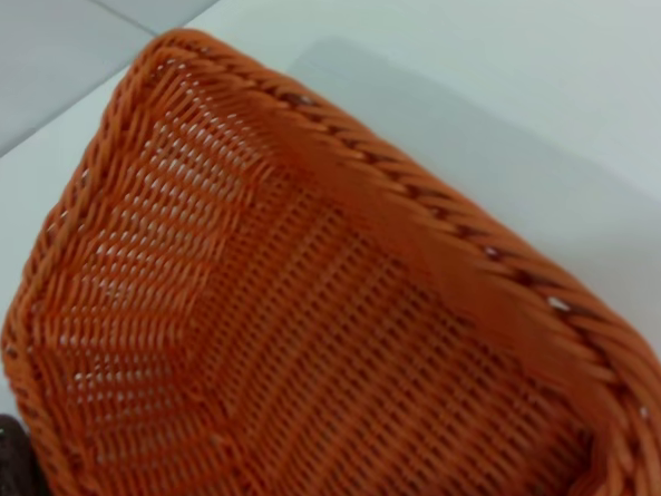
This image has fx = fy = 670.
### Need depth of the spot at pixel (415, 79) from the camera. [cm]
36.1 centimeters.

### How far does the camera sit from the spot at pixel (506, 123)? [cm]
32.6 centimeters.

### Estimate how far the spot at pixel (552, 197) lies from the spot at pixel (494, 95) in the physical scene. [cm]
6.2 centimeters.

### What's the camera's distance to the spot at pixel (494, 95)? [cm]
33.2 centimeters.

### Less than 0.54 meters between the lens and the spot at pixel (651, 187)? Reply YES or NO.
YES.

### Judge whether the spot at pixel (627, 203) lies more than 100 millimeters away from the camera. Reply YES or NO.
YES.

